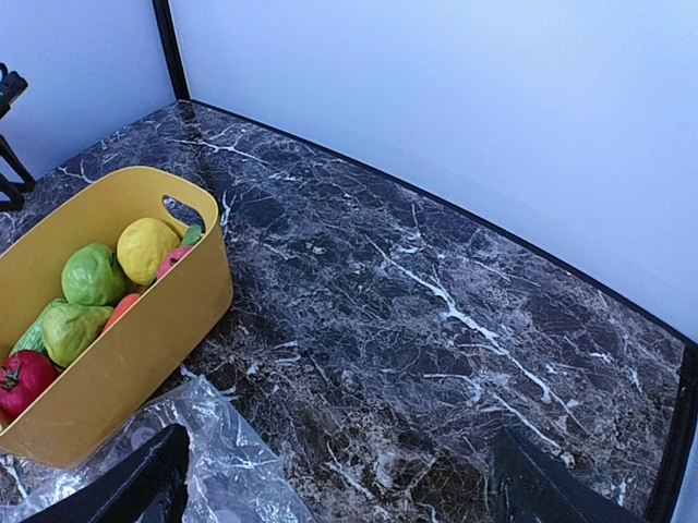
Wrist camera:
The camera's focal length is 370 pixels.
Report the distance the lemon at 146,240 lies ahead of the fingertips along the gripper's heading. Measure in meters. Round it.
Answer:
~0.27 meters.
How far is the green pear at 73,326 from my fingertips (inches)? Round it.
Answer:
~13 inches.
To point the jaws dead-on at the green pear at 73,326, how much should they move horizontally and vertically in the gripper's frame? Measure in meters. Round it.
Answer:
Left by 0.26 meters and down by 0.10 meters.
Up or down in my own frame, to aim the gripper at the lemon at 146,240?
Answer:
Down.
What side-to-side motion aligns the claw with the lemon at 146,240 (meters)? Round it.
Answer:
Left by 0.21 meters.
